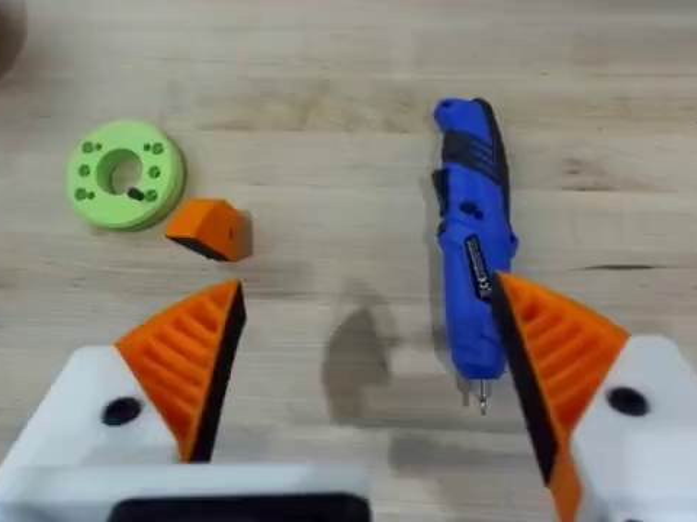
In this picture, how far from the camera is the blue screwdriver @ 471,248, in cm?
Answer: 35.9 cm.
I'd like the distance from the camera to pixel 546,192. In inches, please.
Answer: 15.9 in.
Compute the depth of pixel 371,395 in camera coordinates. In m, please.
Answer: 0.391 m.
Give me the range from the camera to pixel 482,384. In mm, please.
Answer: 380 mm.
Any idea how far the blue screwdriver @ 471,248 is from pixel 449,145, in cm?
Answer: 8.1 cm.
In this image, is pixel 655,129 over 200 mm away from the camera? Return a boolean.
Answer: True
